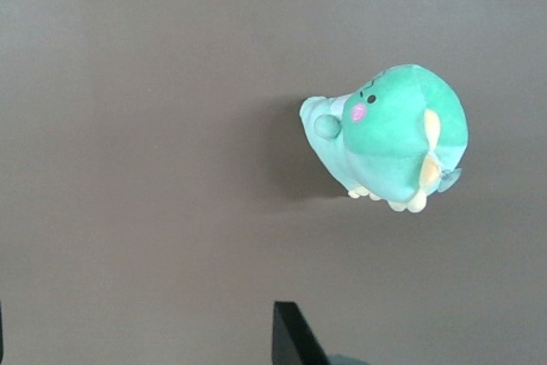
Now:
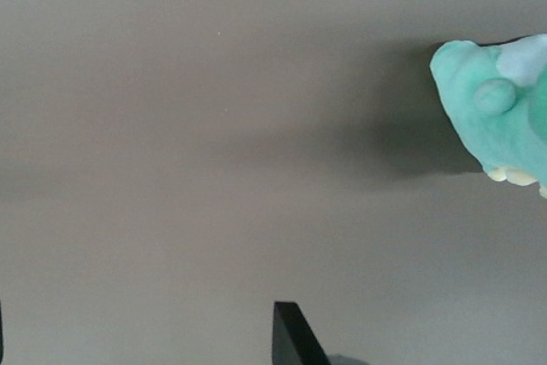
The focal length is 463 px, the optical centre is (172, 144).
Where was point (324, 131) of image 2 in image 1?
[229, 163]
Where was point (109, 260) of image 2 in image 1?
[64, 271]
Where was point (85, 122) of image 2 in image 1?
[50, 154]
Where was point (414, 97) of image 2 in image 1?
[292, 137]
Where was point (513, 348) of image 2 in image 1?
[399, 352]
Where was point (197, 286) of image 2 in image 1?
[136, 295]
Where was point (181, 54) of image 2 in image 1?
[122, 104]
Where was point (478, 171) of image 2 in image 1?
[346, 194]
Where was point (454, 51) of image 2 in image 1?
[312, 102]
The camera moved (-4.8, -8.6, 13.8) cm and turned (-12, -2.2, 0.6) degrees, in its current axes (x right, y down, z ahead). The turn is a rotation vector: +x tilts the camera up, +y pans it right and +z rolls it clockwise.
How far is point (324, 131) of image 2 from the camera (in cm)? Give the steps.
In image 1: (229, 163)
Lens distortion: small
Corrected for the turn = (229, 163) rotated by (12, 2.2, -0.6) degrees = (248, 64)
Disparity in x = 248 - 324 = -76 px
Pixels from centre = 248 - 172 = 76 px
Depth = (focal length * move right - pixels from centre * move ahead) / disparity = (463 * (-4.8) - 76 * 13.8) / (-76) = (-2222.4 - 1048.8) / (-76) = -3271.2 / (-76) = 43.0 cm
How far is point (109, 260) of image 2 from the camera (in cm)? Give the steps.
In image 1: (64, 271)
Lens distortion: small
Corrected for the turn = (64, 271) rotated by (12, 2.2, -0.6) degrees = (87, 171)
Disparity in y = 171 - 260 = -89 px
Pixels from centre = 171 - 144 = 27 px
Depth = (focal length * move down - pixels from centre * move ahead) / disparity = (463 * (-8.6) - 27 * 13.8) / (-89) = (-3981.8 - 372.6) / (-89) = -4354.4 / (-89) = 48.9 cm
